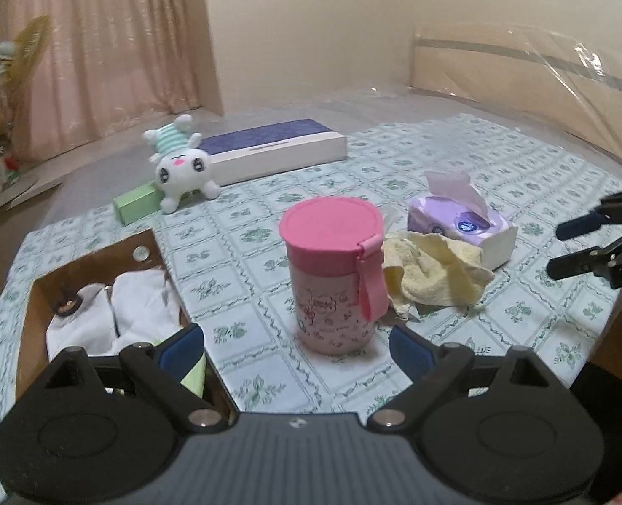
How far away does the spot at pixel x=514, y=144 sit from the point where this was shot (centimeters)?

About 83.8 cm from the camera.

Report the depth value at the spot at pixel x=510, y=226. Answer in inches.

13.9 in from the camera.

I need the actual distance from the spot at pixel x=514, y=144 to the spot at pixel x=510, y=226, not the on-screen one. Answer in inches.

Close to 28.3 in.

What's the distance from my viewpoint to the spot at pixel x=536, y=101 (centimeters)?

Somewhere near 108.7 cm.

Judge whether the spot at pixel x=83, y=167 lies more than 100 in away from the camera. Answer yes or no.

no

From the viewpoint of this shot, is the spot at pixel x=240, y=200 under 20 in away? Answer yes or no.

no

